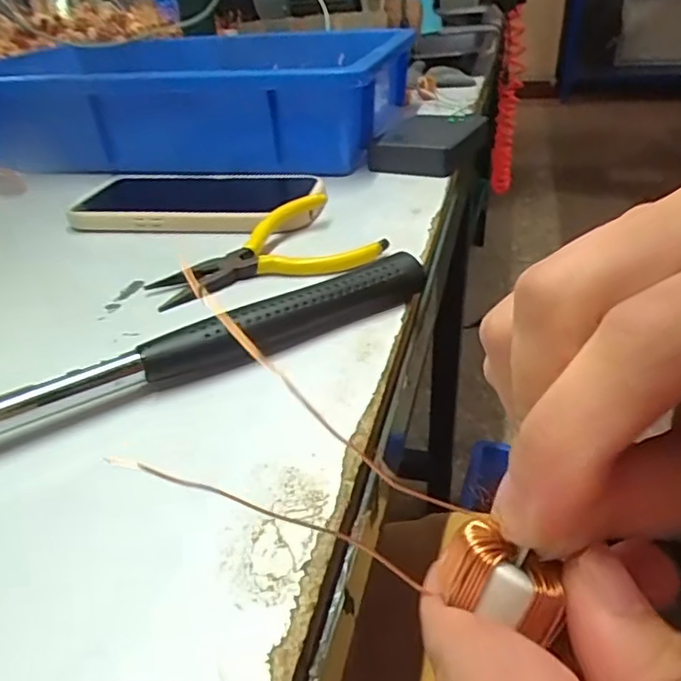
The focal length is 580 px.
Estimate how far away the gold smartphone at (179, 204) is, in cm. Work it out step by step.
Opposite edges: (90, 193), (323, 191)
Real size parallel to the image plane ≈ 15.8 cm
Size in pixels = √((323 − 90)² + (193 − 191)²) = 233 px
Depth = focal length × real size ÷ size in pixels = 580 × 15.8 ÷ 233 = 39.3 cm
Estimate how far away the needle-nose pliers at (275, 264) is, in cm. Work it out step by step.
Opposite edges: (154, 289), (386, 240)
Real size parallel to the image plane ≈ 13.1 cm
Size in pixels = √((386 − 154)² + (289 − 240)²) = 237 px
Depth = focal length × real size ÷ size in pixels = 580 × 13.1 ÷ 237 = 32.1 cm
